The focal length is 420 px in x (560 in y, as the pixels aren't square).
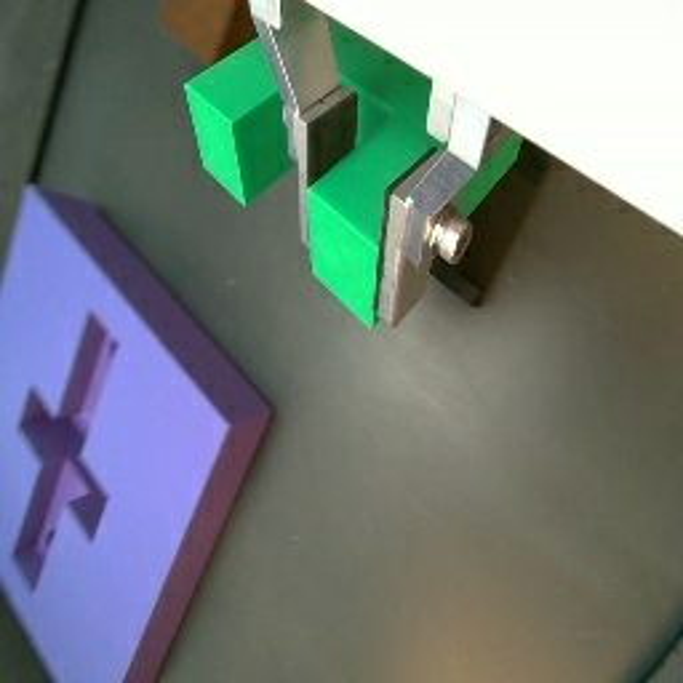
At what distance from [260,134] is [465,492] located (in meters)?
0.186

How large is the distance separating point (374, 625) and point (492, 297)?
17.4cm

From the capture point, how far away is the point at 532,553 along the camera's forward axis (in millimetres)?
233

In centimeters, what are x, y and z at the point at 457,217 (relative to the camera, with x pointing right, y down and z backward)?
(3.4, -2.6, -11.3)

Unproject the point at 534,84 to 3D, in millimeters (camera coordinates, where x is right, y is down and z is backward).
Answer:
(33, -32, -68)

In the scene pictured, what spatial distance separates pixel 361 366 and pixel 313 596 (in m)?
0.126

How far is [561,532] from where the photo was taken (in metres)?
0.227

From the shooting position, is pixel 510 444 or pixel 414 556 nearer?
pixel 510 444

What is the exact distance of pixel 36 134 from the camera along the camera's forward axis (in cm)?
38.6

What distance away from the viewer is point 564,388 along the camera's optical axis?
0.738 feet

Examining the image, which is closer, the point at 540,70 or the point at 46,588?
the point at 540,70

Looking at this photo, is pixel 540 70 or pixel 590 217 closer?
pixel 540 70

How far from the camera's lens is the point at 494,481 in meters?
0.240

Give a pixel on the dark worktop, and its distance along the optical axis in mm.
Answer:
[454,481], 250 mm

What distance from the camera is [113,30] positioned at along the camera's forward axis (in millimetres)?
356

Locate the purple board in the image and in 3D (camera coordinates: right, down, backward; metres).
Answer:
[108, 470], at (-0.160, 0.067, -0.294)

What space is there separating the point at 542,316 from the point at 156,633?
1.014 feet

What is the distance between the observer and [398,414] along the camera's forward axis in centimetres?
26.3

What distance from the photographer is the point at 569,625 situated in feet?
0.742
